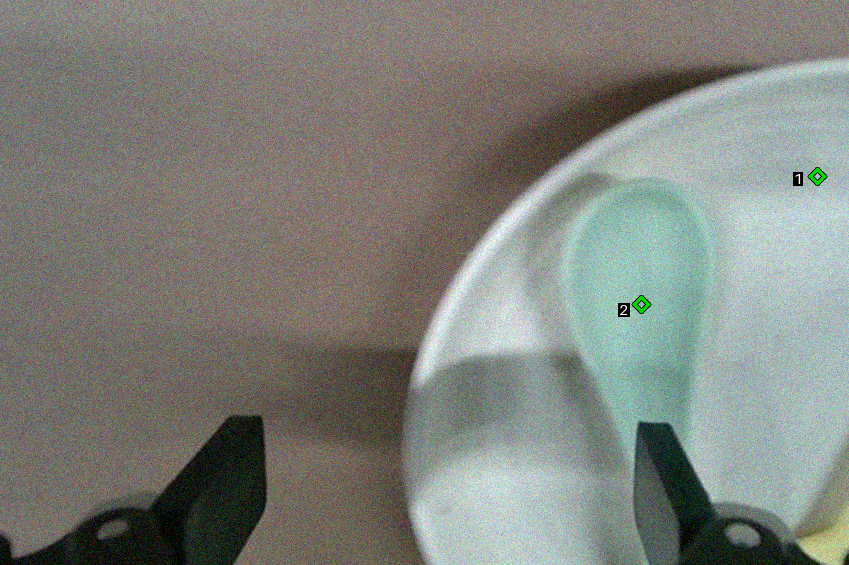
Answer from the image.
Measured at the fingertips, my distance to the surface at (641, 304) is 2.5 inches.
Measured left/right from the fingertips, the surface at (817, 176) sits 3.6 inches to the right.
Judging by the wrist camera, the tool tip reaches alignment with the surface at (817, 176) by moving up.
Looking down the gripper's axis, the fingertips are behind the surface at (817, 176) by 0.8 inches.
